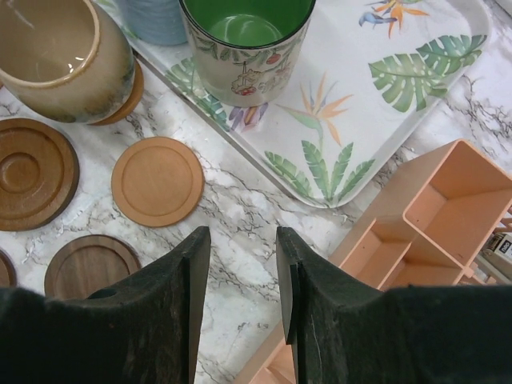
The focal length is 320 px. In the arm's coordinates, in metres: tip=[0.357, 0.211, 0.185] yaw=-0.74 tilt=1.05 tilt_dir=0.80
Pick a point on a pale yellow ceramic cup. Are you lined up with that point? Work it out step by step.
Pale yellow ceramic cup: at (68, 62)
Where the gripper would land if lowered straight down: (238, 240)
Gap right in the picture ≈ -0.162 m
Gap up in the picture ≈ 0.165 m
Picture right, in the arm's axes = (cos(yaw), sin(yaw)) = (cos(-0.74), sin(-0.74)) = (0.738, -0.674)
Picture up, in the arm's axes = (-sin(yaw), cos(yaw)) = (0.674, 0.738)
Move = gap right × picture right + gap up × picture up = -0.162 × (0.738, -0.674) + 0.165 × (0.674, 0.738) = (-0.008, 0.231) m
Target = tip + move = (0.357, 0.211) + (-0.008, 0.231) = (0.349, 0.442) m
Length of the move = √((-0.008)² + 0.231²) = 0.231 m
Lined up (within 0.02 m)? 0.231 ≥ 0.02, so no
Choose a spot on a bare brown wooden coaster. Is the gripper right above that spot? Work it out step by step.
Bare brown wooden coaster: at (40, 170)
Where the gripper would land if lowered straight down: (238, 240)
Gap right in the picture ≈ -0.193 m
Gap up in the picture ≈ 0.068 m
Picture right, in the arm's axes = (cos(yaw), sin(yaw)) = (cos(-0.74), sin(-0.74)) = (0.738, -0.674)
Picture up, in the arm's axes = (-sin(yaw), cos(yaw)) = (0.674, 0.738)
Move = gap right × picture right + gap up × picture up = -0.193 × (0.738, -0.674) + 0.068 × (0.674, 0.738) = (-0.097, 0.180) m
Target = tip + move = (0.357, 0.211) + (-0.097, 0.180) = (0.260, 0.391) m
Length of the move = √((-0.097)² + 0.180²) = 0.204 m
Lined up (within 0.02 m)? 0.204 ≥ 0.02, so no
